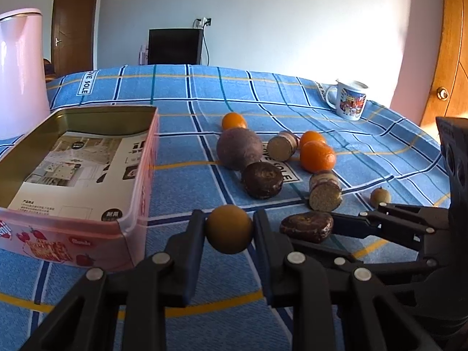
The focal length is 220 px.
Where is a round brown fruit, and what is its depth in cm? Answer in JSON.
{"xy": [230, 229], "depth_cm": 10.6}
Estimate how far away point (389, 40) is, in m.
0.851
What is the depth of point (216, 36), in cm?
161.4
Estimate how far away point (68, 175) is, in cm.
19.0
